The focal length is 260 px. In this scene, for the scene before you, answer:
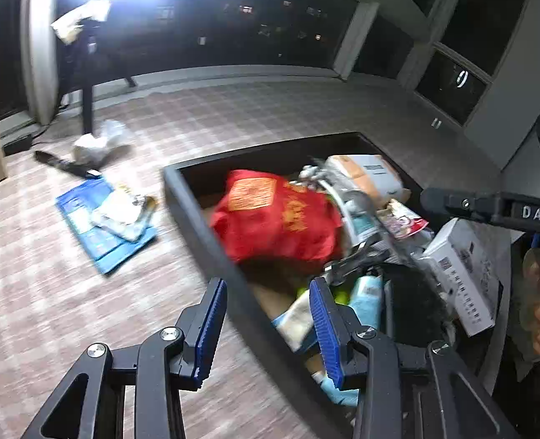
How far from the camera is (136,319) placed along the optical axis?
179mm

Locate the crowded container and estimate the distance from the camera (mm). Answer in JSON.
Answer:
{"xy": [207, 234], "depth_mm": 196}

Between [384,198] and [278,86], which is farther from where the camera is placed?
[278,86]

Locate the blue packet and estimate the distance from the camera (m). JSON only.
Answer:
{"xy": [107, 226], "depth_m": 0.216}

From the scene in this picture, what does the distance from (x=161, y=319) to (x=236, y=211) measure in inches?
4.42

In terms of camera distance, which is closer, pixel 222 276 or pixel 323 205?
pixel 222 276

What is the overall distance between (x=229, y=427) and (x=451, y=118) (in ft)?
5.47

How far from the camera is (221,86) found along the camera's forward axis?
1.631ft

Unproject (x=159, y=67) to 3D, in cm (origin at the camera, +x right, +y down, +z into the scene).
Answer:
(-22.9, -31.5, 43.0)

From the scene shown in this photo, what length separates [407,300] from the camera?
0.651ft

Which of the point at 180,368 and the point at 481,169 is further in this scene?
the point at 481,169

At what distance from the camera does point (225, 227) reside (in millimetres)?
222

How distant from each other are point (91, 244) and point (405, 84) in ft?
5.46

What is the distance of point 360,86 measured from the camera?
33.23 inches

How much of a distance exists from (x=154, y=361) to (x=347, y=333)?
0.210 feet

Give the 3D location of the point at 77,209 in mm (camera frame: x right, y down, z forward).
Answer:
(-206, -11, 219)

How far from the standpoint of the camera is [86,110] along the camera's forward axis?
9.86 inches

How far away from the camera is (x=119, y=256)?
20.4 centimetres

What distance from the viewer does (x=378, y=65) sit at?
992 mm
